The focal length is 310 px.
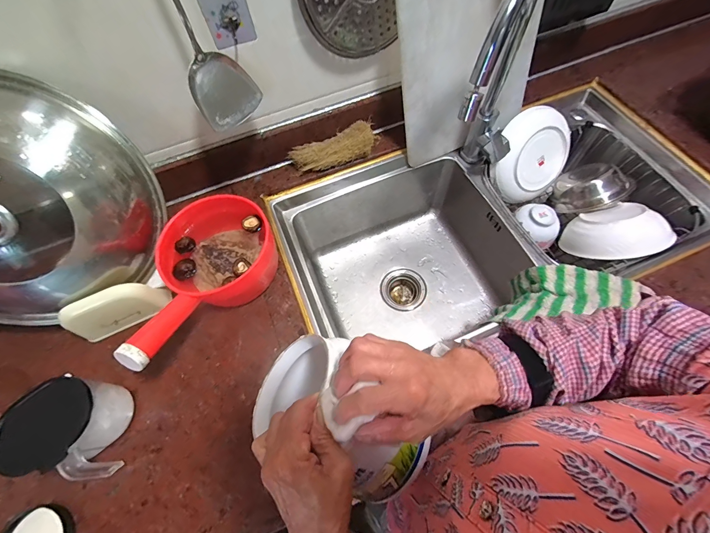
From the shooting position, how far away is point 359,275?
0.81 meters

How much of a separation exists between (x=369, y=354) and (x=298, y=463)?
0.10 m

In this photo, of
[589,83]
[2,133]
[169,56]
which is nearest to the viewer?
[2,133]

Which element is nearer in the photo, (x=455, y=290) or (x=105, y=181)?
(x=105, y=181)

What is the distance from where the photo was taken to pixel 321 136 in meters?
0.64

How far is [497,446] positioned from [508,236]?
0.48 meters

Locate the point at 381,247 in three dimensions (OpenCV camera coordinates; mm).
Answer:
(73, -52, 844)

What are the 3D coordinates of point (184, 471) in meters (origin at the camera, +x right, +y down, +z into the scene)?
(-0.235, 0.282, 0.428)

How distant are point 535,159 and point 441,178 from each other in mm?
203

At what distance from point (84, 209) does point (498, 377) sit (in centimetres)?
59.4

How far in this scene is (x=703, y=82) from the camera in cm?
63.3

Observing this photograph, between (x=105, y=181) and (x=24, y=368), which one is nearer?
(x=105, y=181)

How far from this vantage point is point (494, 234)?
2.226ft

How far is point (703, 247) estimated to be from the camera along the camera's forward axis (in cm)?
54.3

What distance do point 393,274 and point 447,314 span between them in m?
0.17

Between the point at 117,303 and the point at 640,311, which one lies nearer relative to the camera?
the point at 640,311

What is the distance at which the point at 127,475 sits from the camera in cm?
42.9

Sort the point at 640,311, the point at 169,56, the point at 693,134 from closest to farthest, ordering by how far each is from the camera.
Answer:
the point at 640,311 < the point at 169,56 < the point at 693,134

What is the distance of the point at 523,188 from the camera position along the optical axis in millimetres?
705

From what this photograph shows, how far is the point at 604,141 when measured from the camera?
704 mm

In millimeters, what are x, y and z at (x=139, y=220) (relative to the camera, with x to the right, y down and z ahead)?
(-341, -73, 492)

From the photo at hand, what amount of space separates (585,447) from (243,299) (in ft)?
1.44

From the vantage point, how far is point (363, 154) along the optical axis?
64.6 centimetres
